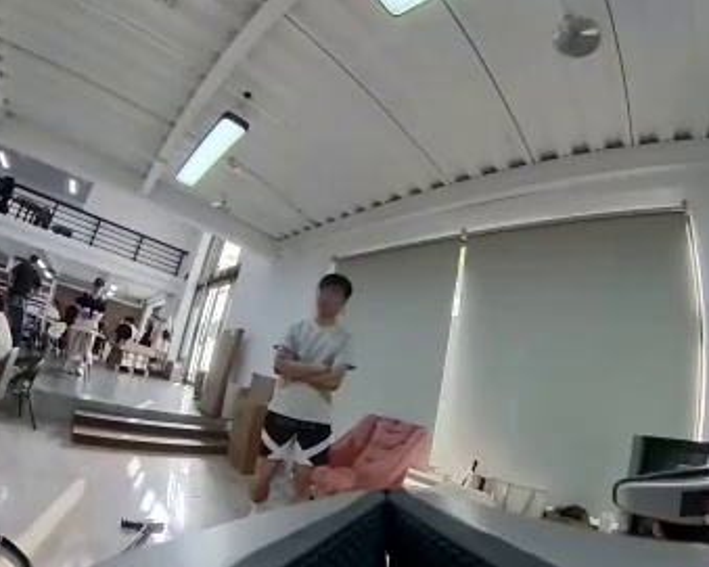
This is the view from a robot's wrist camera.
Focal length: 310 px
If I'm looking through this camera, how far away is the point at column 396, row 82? ~6.2 feet
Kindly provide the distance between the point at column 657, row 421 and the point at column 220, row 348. ~16.2 feet
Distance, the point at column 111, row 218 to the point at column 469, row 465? ~19.2 feet
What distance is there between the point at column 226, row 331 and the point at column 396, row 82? ~12.8 feet
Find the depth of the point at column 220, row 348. ~14.6 feet
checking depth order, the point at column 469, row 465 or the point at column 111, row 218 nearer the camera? the point at column 469, row 465
